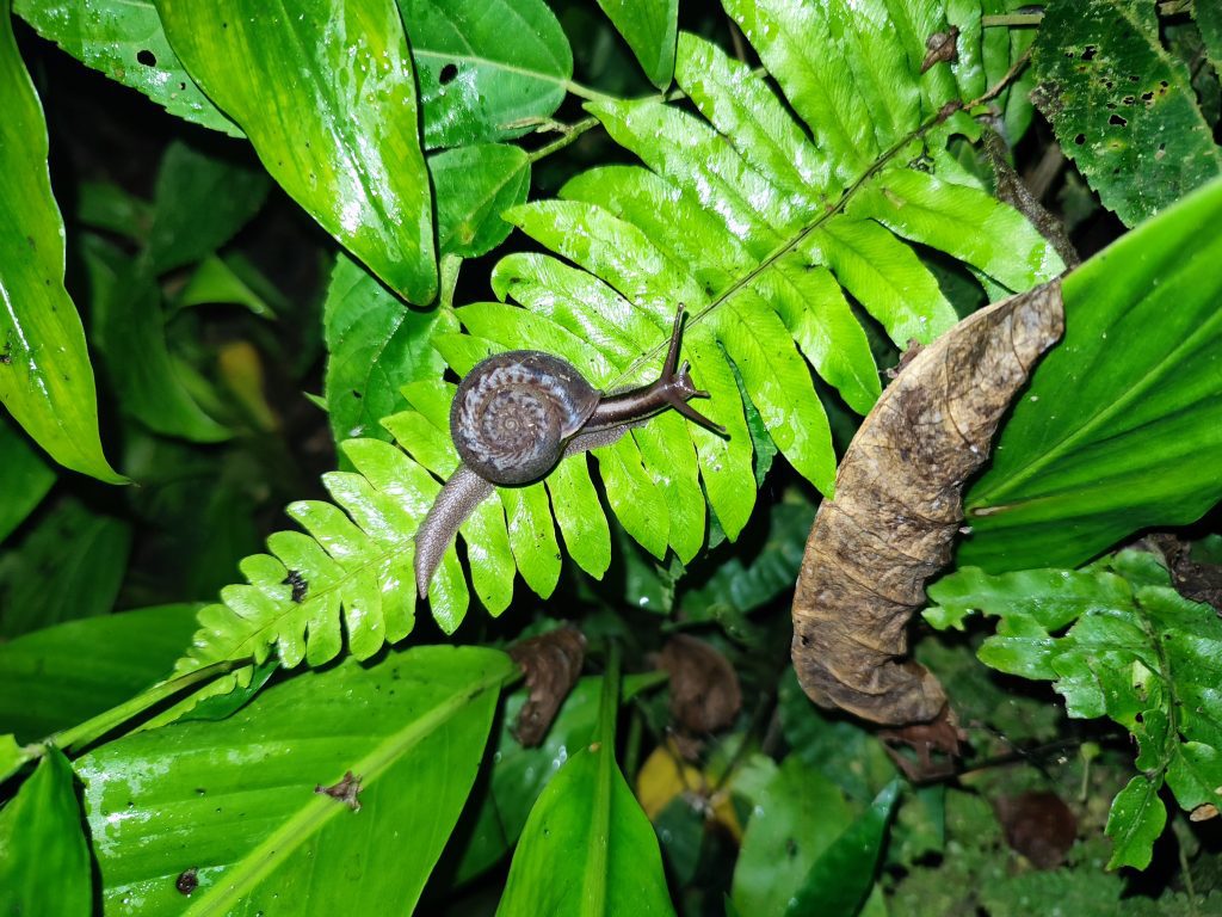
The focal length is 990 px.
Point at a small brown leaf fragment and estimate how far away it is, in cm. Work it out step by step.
Pixel: (907, 509)
Endpoints: (822, 703), (1013, 296)
Span in pixels = sqrt((1013 - 822)**2 + (703 - 296)**2) = 450 px
Actual span ~ 8.1 cm
Depth = focal length * actual span / span in pixels = 990 * 8.1 / 450 = 17.8 cm
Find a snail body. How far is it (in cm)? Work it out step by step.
Pixel: (537, 430)
Endpoints: (417, 530), (678, 348)
Span in pixels = sqrt((678 - 417)**2 + (530 - 348)**2) = 318 px
Actual span ~ 6.4 cm
Depth = focal length * actual span / span in pixels = 990 * 6.4 / 318 = 19.9 cm
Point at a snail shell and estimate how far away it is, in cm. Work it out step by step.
Pixel: (518, 414)
Endpoints: (460, 455), (579, 373)
Span in pixels = sqrt((579 - 460)**2 + (455 - 373)**2) = 145 px
Actual span ~ 2.9 cm
Depth = focal length * actual span / span in pixels = 990 * 2.9 / 145 = 19.8 cm
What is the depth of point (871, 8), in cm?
18.1
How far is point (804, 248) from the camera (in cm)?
19.0
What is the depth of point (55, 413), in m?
0.183
